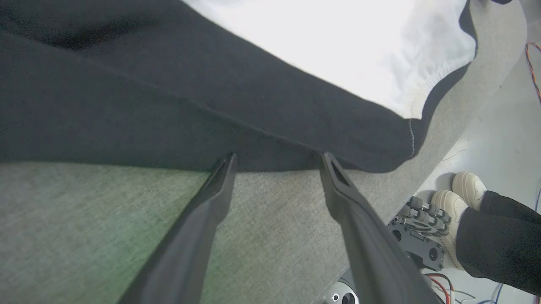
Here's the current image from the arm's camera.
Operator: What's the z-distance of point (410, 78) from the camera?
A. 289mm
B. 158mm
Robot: B
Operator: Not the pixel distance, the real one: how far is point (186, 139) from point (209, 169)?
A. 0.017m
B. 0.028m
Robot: A
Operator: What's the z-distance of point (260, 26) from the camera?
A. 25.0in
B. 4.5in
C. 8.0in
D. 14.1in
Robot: B
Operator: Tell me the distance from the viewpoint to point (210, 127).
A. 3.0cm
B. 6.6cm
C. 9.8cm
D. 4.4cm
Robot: C
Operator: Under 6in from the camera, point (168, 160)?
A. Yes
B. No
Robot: A
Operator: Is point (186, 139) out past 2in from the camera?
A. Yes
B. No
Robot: A
